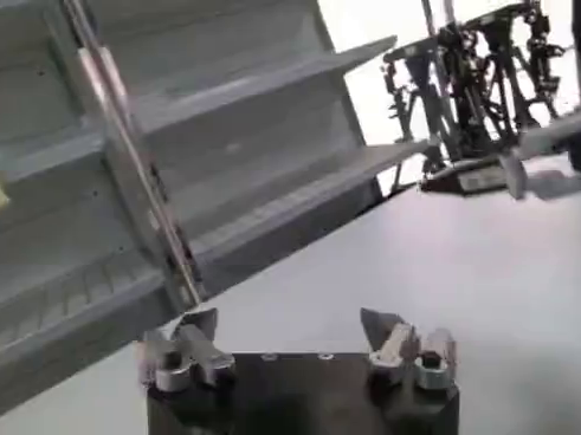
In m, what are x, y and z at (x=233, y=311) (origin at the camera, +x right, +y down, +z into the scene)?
(-0.074, 0.121, 0.500)

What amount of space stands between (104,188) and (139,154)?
473mm

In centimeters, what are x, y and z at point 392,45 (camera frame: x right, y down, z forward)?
(33.1, -56.5, 130.7)

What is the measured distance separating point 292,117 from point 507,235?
1.146 metres

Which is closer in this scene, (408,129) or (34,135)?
(34,135)

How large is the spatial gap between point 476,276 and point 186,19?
1280 millimetres

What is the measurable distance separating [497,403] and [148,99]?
128.4 centimetres

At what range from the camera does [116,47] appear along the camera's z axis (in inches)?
47.54

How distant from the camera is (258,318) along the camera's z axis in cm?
46.5

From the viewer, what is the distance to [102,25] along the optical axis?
1151 millimetres

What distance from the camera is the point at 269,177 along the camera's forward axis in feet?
4.895

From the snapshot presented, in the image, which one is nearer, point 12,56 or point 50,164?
point 50,164

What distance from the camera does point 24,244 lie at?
1.108 m

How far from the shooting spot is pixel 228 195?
4.646 ft

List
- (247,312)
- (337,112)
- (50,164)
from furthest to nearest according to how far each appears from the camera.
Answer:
(337,112) > (50,164) > (247,312)

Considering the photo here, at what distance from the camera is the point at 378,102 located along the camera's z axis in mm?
1724

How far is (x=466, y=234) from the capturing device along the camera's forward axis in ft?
1.668

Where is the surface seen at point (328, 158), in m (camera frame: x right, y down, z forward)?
(0.147, -0.234, 1.580)

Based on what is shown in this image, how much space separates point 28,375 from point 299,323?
1.102m

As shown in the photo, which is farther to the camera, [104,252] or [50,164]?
[104,252]

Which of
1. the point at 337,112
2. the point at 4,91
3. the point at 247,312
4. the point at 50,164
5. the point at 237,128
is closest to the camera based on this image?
the point at 247,312

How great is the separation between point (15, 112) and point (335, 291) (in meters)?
1.147

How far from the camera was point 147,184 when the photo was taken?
82.7 cm
